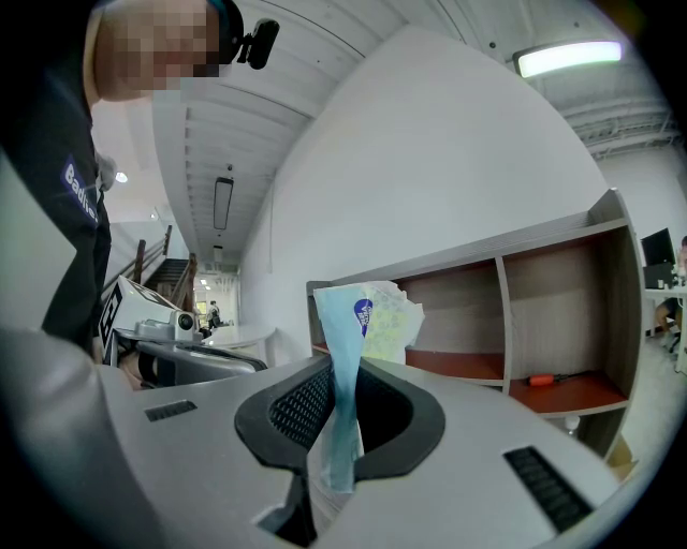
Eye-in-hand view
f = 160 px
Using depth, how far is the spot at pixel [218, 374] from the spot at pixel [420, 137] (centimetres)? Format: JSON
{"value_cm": 70.9}
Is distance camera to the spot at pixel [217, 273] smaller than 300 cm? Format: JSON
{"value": false}
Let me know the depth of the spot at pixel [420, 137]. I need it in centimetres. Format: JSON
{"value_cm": 42.2}
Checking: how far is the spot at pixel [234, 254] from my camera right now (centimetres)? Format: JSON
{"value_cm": 412.0}
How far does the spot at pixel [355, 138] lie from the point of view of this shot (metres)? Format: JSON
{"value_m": 0.675}
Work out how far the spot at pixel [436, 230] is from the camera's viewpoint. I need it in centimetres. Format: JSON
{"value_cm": 40.3}
